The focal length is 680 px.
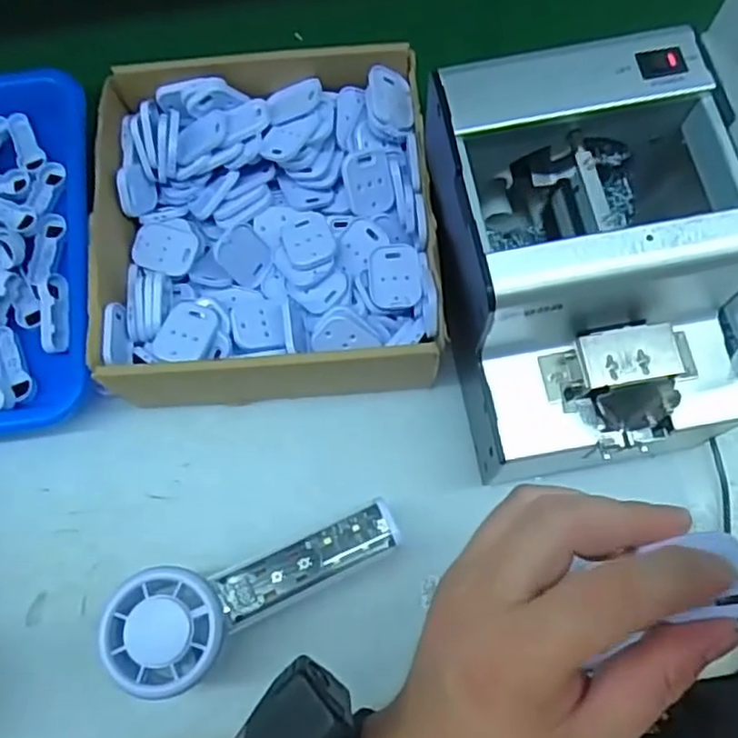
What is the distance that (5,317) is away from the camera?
0.425 metres

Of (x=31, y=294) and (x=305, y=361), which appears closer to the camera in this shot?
(x=305, y=361)

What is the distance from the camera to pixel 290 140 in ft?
1.345

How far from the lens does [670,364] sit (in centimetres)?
31.3

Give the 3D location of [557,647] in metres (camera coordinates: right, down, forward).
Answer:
(0.058, 0.085, 0.208)

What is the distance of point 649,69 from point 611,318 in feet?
0.380

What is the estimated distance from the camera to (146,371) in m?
0.360

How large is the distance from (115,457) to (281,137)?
21.6 centimetres

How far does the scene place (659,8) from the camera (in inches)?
28.66

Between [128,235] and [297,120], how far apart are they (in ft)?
0.408

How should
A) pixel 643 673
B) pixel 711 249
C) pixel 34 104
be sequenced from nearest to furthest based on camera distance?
pixel 643 673
pixel 711 249
pixel 34 104

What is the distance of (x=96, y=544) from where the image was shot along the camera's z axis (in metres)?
0.388

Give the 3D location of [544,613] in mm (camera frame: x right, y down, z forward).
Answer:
(54, 76, 211)

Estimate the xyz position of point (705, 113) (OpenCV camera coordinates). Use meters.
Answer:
(0.154, -0.117, 0.312)

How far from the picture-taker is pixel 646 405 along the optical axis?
326 mm

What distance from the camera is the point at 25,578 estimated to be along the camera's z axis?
15.11 inches

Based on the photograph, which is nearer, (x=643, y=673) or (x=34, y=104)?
(x=643, y=673)

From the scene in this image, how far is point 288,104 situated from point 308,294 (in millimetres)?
118

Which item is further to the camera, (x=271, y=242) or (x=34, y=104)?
(x=34, y=104)

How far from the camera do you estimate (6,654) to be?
0.376m

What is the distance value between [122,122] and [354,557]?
0.299m

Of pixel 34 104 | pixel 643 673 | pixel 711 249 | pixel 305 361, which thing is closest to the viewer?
pixel 643 673

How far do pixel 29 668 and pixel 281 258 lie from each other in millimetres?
273
